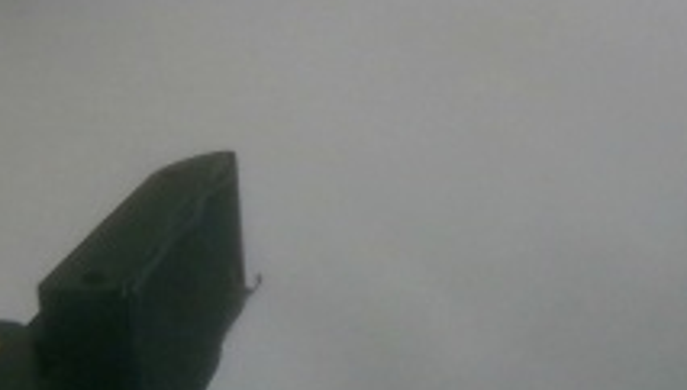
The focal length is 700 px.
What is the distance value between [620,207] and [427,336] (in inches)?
2.71

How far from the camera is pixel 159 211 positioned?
0.082 m

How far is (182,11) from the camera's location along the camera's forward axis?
265 millimetres

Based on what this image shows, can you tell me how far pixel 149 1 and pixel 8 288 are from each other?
13.1cm

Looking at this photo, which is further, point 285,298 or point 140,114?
point 140,114

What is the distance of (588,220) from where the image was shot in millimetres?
187

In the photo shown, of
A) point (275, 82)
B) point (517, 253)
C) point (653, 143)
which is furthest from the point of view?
point (275, 82)

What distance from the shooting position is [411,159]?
207 millimetres

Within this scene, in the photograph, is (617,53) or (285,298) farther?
(617,53)

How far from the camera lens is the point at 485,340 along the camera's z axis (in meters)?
0.164

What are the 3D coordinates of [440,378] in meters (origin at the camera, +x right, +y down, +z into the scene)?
(0.022, 0.041, 0.158)

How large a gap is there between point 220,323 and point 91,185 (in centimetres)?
12.7

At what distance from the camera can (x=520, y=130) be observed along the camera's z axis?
8.40 inches

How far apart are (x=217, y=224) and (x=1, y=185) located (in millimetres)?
142

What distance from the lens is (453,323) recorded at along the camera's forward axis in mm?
168

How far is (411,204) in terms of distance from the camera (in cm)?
19.5

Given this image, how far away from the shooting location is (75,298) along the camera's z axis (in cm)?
6.8

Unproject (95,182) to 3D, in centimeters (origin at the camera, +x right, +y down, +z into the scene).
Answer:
(-7.0, -0.4, 20.6)

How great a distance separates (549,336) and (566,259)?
0.079 ft

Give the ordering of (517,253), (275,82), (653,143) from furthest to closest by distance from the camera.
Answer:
(275,82), (653,143), (517,253)

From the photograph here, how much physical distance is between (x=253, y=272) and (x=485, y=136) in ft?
0.267

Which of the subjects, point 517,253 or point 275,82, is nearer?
point 517,253

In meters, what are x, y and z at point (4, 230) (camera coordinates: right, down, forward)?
(-0.089, 0.009, 0.195)
